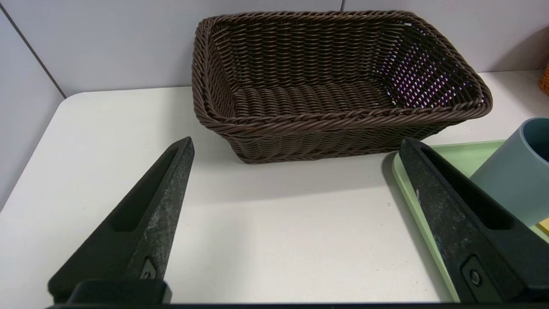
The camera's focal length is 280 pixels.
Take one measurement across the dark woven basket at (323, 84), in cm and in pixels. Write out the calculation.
Physical span ≈ 29.2 cm
Edge pixels: (193, 91), (475, 74)
Span in pixels = √((475 − 193)² + (91 − 74)²) = 283 px
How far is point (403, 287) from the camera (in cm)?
25.0
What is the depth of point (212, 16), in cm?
34.7
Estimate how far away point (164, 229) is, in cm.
8.6
